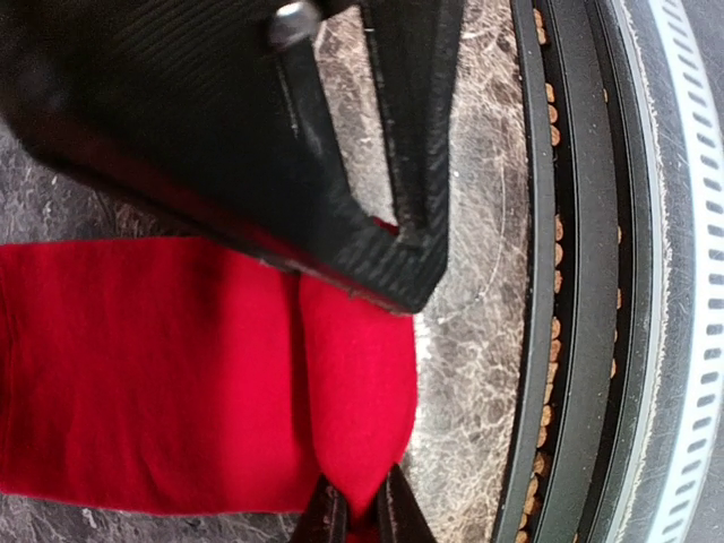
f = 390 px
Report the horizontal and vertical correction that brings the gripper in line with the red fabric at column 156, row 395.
0.054 meters to the left and 0.018 meters up

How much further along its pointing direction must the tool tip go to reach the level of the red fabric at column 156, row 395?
Roughly 0.008 meters

